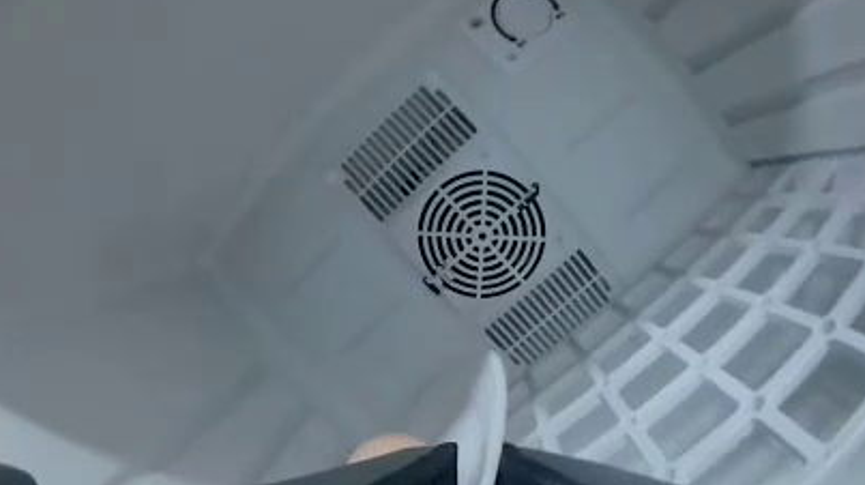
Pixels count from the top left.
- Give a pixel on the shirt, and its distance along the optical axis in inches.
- No shirt in view.
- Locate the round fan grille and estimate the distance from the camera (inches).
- (479,232), 8in
